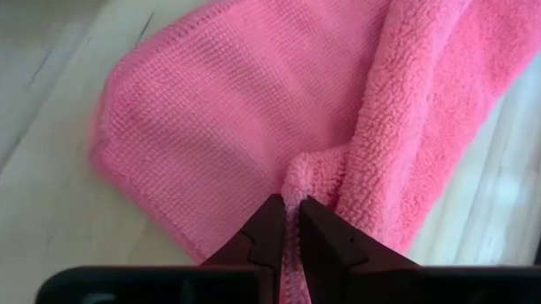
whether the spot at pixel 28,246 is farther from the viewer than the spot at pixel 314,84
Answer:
no
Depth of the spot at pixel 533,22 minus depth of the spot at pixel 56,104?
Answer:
10.1 cm
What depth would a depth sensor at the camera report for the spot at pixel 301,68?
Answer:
12.8 cm
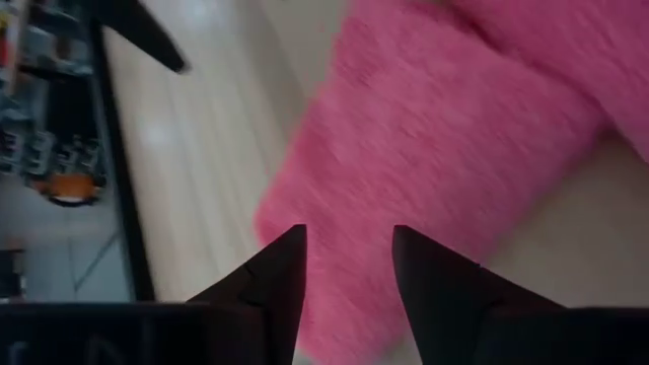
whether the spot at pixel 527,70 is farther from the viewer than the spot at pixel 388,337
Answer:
no
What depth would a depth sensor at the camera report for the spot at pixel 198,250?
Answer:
28.1 cm
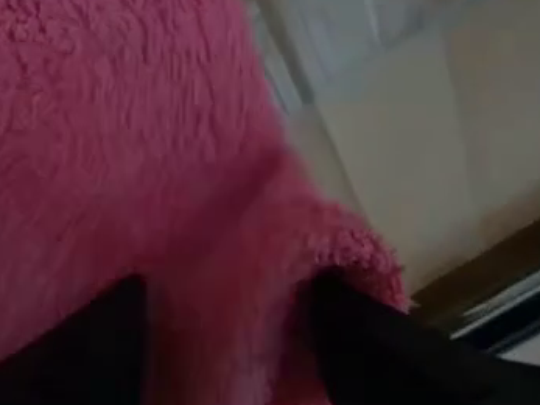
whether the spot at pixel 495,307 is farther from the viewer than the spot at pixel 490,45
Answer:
yes
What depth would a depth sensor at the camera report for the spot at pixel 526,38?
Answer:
20.1 cm
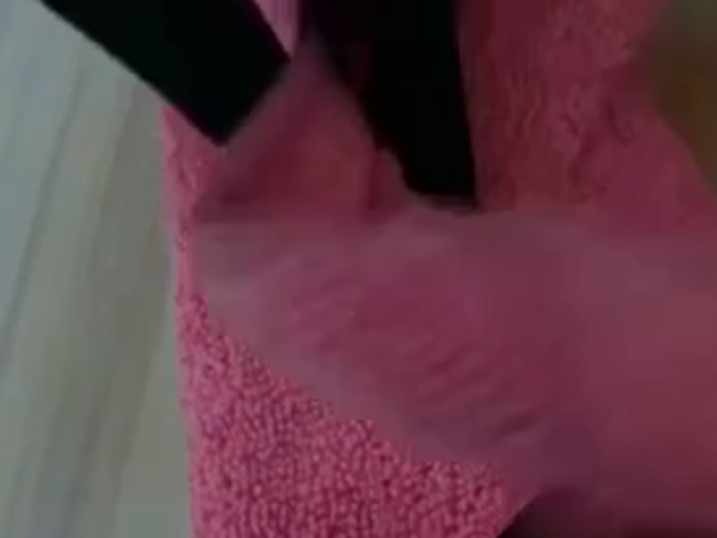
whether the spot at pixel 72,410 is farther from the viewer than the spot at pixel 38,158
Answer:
no
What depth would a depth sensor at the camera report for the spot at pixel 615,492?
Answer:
8.4 cm
